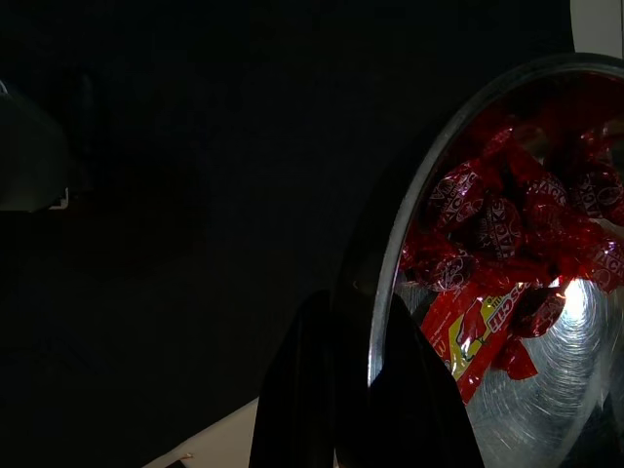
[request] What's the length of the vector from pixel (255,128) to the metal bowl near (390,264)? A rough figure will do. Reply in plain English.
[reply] The distance from pixel (255,128) to the metal bowl near (390,264) is 53 cm.
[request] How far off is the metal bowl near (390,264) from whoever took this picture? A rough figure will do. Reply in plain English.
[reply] Measured from the camera, the metal bowl near (390,264) is 8 cm away.
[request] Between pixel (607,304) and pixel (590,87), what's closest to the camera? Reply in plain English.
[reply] In the comparison between pixel (607,304) and pixel (590,87), the closer to the camera is pixel (590,87).
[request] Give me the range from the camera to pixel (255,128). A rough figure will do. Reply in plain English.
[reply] Seen from the camera, pixel (255,128) lies at a depth of 58 cm.
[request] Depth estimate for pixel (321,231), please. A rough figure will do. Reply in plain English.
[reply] The depth of pixel (321,231) is 64 cm.
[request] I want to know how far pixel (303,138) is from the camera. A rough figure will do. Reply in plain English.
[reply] Looking through the camera, pixel (303,138) is about 60 cm away.
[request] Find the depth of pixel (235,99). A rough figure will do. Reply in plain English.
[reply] The range from the camera to pixel (235,99) is 56 cm.
